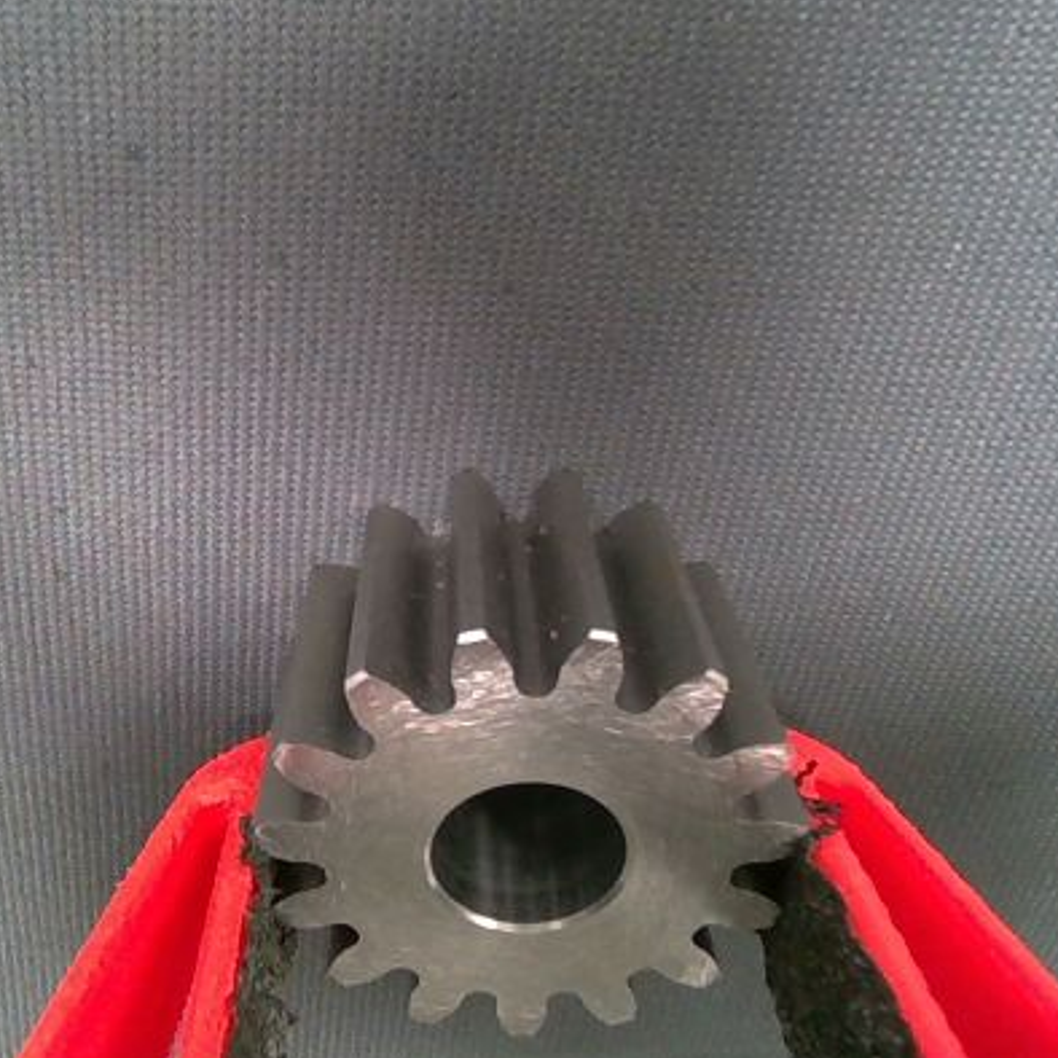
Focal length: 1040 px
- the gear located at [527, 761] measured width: 1.6 inches
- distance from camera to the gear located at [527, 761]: 2.9 inches
